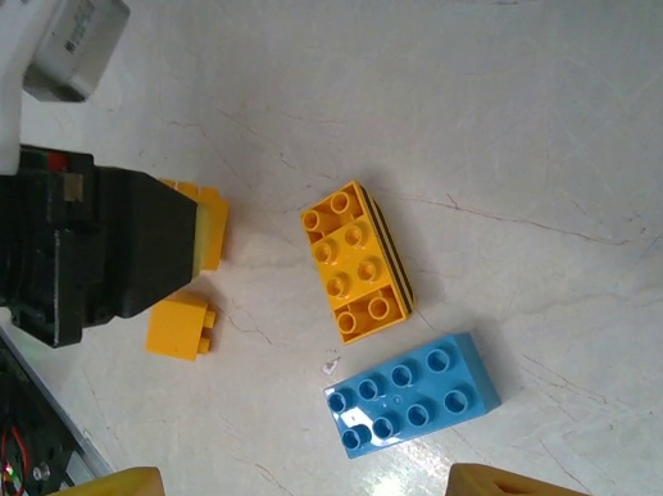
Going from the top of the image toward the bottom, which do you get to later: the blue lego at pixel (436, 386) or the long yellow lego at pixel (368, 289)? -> the blue lego
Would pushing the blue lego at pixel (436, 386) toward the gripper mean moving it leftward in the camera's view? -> yes
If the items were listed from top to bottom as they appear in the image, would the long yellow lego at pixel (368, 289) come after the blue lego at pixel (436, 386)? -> no
